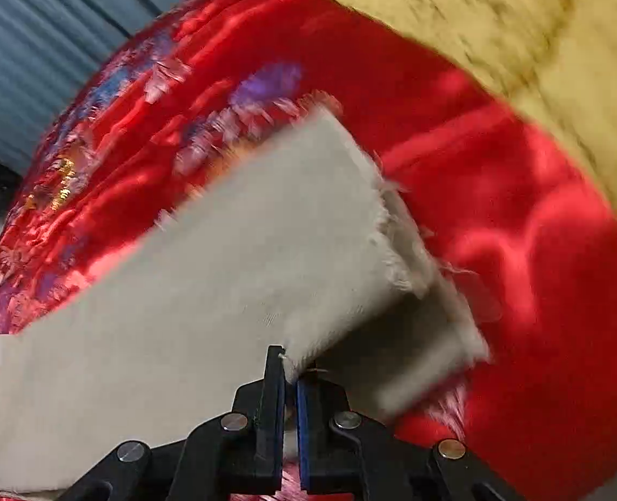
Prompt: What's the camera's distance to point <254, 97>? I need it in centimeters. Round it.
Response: 27 centimeters

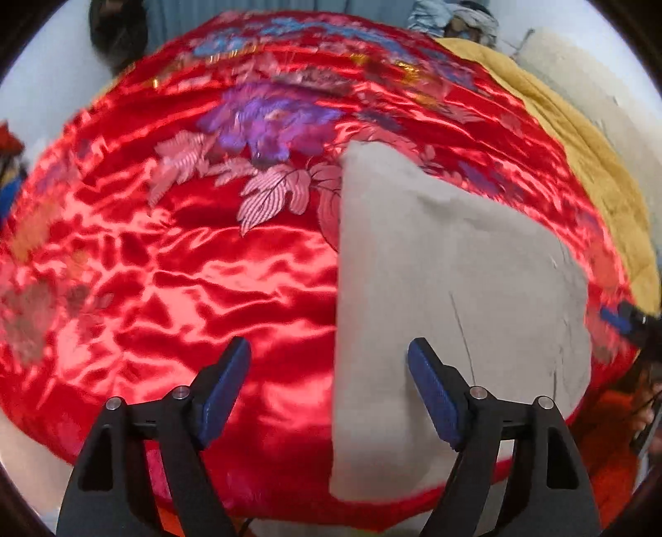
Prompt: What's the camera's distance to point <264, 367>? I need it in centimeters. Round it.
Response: 15 centimeters

